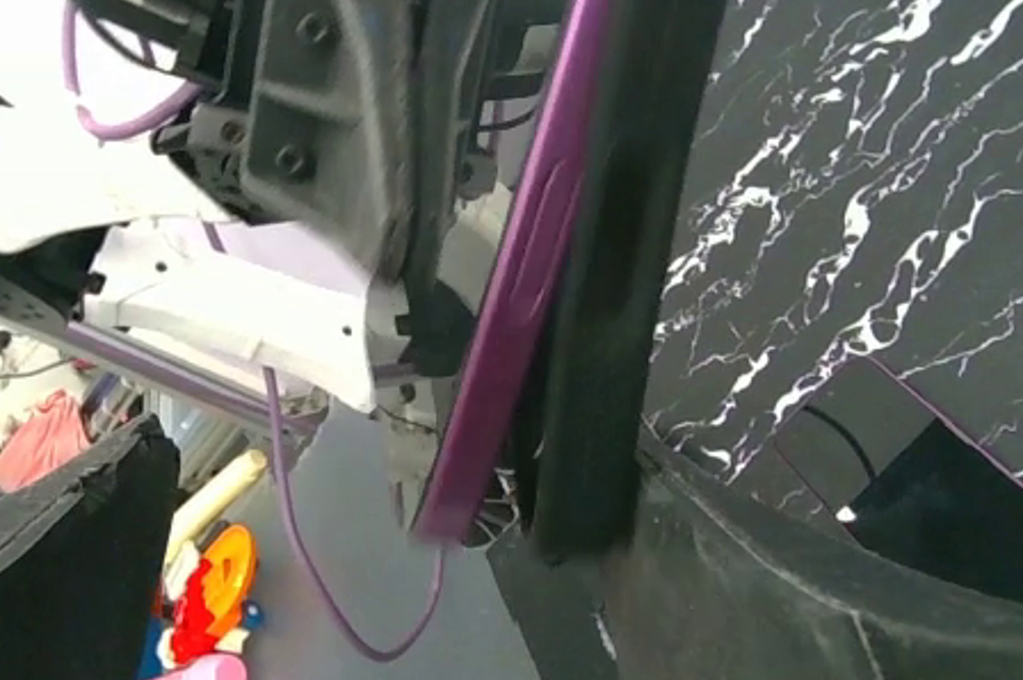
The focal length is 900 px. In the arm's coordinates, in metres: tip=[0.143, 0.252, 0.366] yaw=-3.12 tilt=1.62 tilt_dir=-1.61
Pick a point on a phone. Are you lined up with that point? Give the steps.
Phone: pixel (893, 475)
Going straight down, the gripper lands: right of the image
Offset right in the image ≈ -0.033 m
Offset up in the image ≈ 0.160 m
Image right, in the arm's axes = (cos(yaw), sin(yaw)) = (cos(-3.12), sin(-3.12)) = (-1.000, -0.022)
Image up, in the arm's axes = (-sin(yaw), cos(yaw)) = (0.022, -1.000)
Move = offset right × image right + offset up × image up = -0.033 × (-1.000, -0.022) + 0.160 × (0.022, -1.000) = (0.037, -0.159) m
Target = tip + move = (0.143, 0.252) + (0.037, -0.159) = (0.180, 0.093) m
Distance to move = √(0.037² + (-0.159)²) = 0.163 m
Lined up (within 0.02 m)? 0.163 ≥ 0.02, so no
